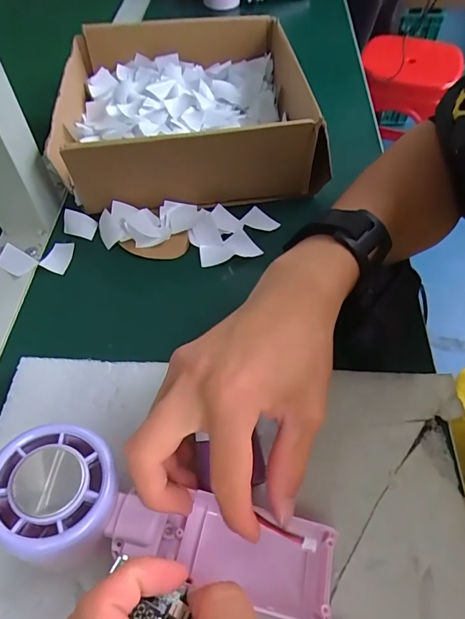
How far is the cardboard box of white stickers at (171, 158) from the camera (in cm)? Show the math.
Endpoints: (44, 146), (327, 130)
Physical size ≈ 27.1 cm
Apparent size = √((327 − 44)² + (146 − 130)²) = 283 px
Focal length ≈ 430 px
Distance = focal length × physical size / apparent size = 430 × 27.1 / 283 = 41.2 cm
